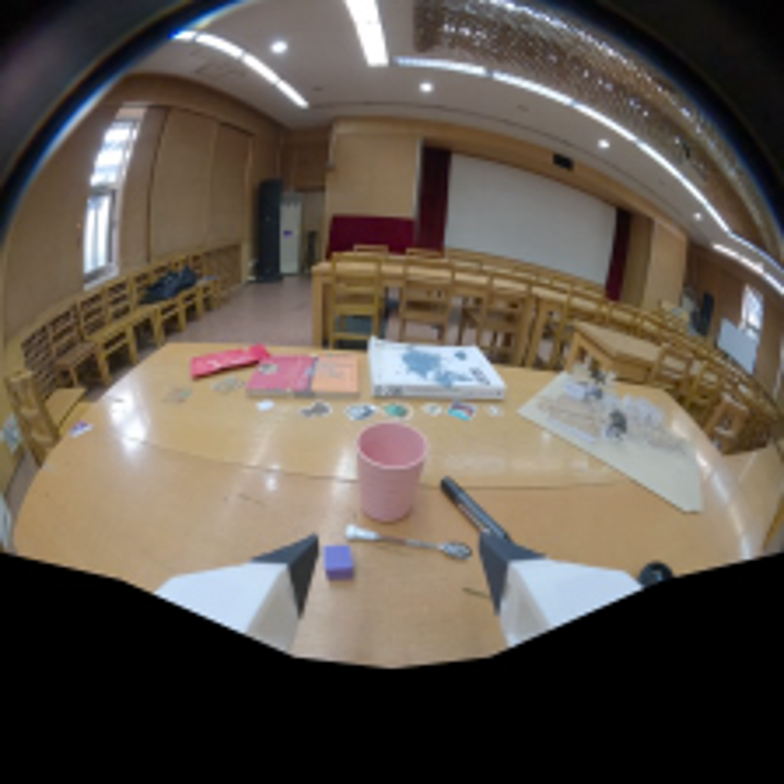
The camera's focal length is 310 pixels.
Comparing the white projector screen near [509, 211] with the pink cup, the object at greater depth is the white projector screen.
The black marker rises 19 mm from the tabletop.
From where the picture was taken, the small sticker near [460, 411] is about 586 mm away.
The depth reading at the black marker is 380 mm.
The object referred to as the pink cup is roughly 115 mm long.
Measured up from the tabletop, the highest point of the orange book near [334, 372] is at 22 mm.
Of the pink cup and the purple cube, the pink cup is taller.
